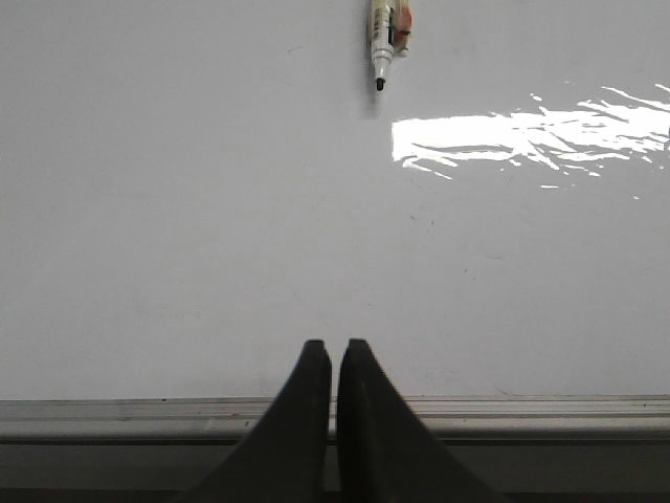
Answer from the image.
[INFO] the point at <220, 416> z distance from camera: 288 millimetres
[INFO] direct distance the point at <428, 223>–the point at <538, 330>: 86 millimetres
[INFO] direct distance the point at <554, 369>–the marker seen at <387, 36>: 225 millimetres
